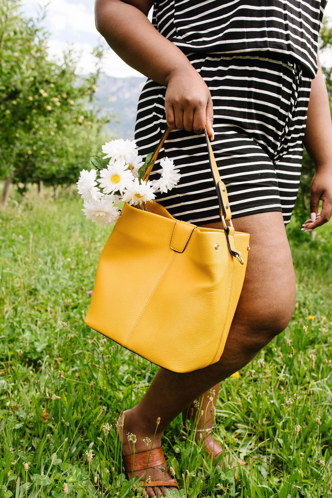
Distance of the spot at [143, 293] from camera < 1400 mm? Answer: Yes
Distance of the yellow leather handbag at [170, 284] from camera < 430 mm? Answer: No
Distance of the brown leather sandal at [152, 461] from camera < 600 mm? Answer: No
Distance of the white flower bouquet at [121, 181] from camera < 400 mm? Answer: No
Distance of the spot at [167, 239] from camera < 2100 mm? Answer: Yes
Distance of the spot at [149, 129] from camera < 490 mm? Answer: No
